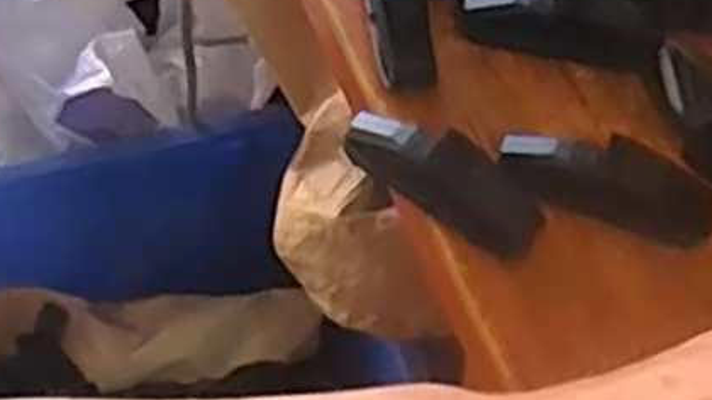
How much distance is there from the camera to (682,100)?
1.333 feet

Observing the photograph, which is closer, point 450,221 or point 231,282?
point 450,221

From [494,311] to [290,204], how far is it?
0.244 metres

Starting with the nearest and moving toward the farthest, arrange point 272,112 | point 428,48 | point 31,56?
1. point 428,48
2. point 272,112
3. point 31,56

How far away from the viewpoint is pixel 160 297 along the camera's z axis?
0.911 meters

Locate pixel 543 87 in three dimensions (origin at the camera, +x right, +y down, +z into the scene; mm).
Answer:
(69, -42, 428)

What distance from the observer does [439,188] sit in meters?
0.386

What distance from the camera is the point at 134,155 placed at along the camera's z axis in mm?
781

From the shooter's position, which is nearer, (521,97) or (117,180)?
(521,97)

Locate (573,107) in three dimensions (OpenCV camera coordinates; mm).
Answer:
(80, -34, 424)

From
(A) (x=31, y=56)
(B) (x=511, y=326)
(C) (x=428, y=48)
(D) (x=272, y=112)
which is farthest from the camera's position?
(A) (x=31, y=56)

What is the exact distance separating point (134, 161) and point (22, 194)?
8.0 centimetres

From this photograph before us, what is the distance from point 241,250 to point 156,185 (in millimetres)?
132

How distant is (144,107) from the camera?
78.4 cm

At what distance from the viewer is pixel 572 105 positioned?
0.425 m

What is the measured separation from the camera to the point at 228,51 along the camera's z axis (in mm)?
835

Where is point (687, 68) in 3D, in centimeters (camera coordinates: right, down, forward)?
(11.6, -4.6, 40.6)

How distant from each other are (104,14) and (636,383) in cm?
65.8

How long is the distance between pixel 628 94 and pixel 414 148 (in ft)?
0.302

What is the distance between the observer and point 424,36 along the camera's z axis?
418 millimetres

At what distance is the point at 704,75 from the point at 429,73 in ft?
0.318

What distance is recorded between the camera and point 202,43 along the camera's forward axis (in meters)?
0.851
